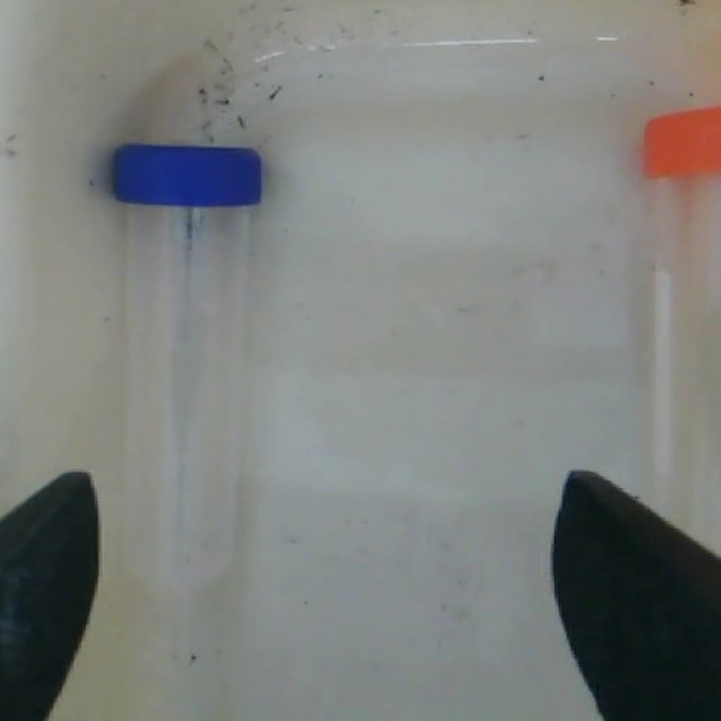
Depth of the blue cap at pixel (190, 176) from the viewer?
17.1 centimetres
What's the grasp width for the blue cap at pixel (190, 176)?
1.4 centimetres
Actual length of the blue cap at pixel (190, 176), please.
3.5 centimetres
